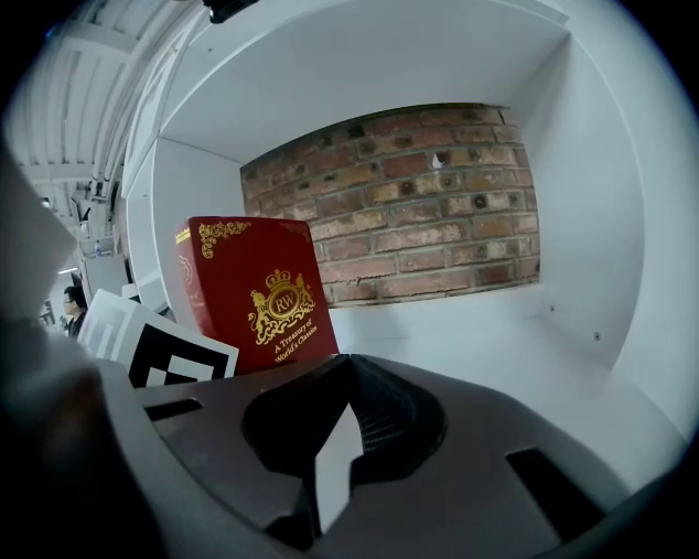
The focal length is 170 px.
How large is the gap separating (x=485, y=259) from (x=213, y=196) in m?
0.664

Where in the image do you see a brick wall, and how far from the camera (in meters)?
(393, 206), 0.376 meters

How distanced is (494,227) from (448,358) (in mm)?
332

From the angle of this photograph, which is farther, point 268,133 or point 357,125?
point 357,125

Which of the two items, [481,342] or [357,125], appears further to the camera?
[357,125]

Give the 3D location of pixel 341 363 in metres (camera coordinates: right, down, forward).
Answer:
(-0.005, 0.052, 0.097)

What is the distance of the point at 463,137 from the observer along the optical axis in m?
0.285

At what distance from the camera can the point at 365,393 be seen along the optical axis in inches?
3.45

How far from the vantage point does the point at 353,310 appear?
0.417 meters

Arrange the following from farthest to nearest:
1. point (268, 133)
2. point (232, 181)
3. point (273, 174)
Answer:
1. point (273, 174)
2. point (232, 181)
3. point (268, 133)

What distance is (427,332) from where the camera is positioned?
1.084 ft

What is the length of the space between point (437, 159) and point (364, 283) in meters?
0.366

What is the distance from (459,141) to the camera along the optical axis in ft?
0.956

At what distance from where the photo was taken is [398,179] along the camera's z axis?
0.355 m

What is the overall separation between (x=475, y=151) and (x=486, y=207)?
145mm

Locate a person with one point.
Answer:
[73, 307]

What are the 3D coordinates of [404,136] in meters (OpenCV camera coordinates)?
(0.134, -0.352, 0.321)

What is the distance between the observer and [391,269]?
1.360ft

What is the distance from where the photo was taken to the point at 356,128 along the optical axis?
340 millimetres
